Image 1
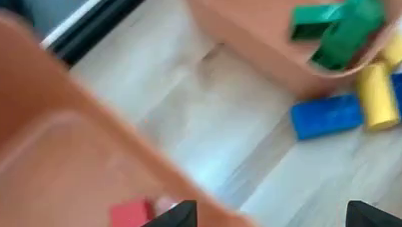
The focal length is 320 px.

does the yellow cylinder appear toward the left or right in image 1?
Right.

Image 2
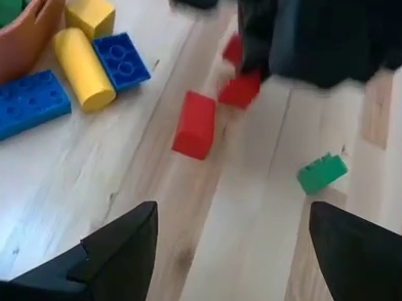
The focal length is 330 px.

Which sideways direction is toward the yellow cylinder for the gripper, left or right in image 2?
Left.

